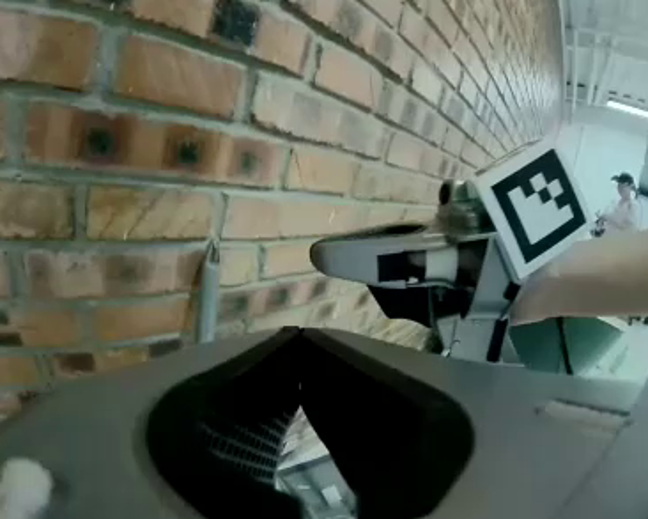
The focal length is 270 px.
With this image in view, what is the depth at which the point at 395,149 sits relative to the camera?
0.39 metres

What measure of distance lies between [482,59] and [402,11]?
1.151 ft

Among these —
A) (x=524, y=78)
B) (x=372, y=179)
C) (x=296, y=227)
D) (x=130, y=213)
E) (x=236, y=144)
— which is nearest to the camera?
(x=130, y=213)

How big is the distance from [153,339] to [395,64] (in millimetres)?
459

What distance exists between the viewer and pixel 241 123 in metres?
0.21

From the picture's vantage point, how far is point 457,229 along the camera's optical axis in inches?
6.61

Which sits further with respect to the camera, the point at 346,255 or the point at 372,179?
the point at 372,179

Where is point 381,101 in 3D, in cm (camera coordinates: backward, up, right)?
(-31.7, 20.7, 8.2)

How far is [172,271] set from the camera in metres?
0.24

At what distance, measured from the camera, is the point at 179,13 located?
127 mm

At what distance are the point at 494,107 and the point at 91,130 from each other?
0.89 meters

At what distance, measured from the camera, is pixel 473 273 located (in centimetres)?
15.9

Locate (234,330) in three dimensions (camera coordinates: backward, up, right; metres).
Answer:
(-0.344, -0.096, -0.115)

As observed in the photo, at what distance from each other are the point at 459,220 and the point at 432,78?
34.8 centimetres

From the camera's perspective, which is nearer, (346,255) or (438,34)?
(346,255)

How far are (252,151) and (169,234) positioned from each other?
0.11m

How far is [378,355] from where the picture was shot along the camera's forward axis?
0.09m

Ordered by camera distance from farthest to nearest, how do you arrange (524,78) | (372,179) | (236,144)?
(524,78) → (372,179) → (236,144)

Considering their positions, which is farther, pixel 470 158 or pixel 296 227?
pixel 470 158

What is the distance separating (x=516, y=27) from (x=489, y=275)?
0.97 meters

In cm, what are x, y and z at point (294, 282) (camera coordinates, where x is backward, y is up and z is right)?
(-37.6, -3.3, -4.0)

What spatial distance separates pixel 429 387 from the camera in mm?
68

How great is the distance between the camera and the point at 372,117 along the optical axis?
0.32m
